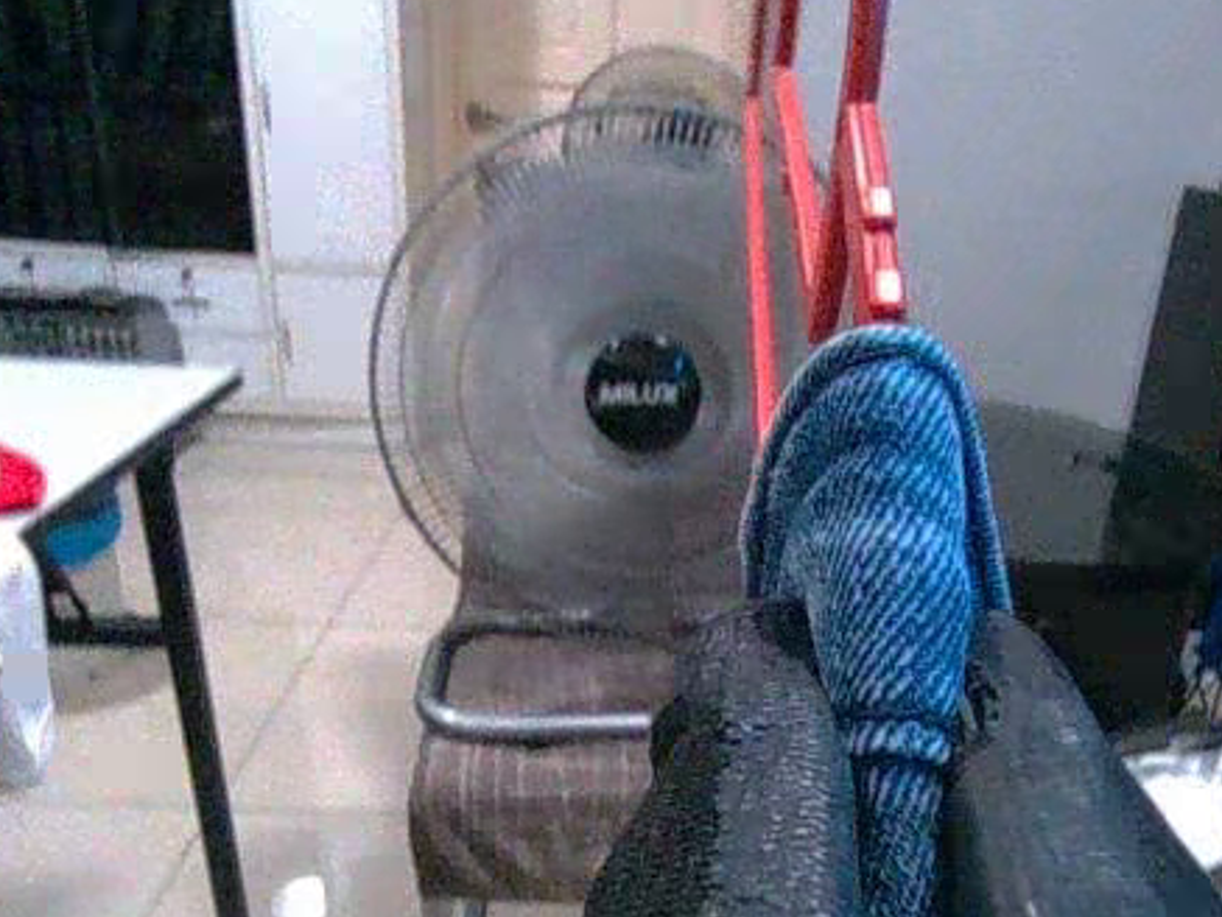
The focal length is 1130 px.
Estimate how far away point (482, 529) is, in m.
1.001
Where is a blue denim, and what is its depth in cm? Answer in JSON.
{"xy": [871, 529], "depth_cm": 7.9}
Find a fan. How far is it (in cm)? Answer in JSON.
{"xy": [560, 328], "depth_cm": 91.2}
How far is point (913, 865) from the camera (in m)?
0.068
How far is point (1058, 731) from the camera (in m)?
0.072
